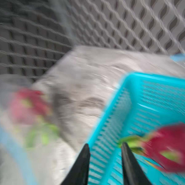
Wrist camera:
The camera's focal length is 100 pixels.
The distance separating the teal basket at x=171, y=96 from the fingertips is 258 millimeters.
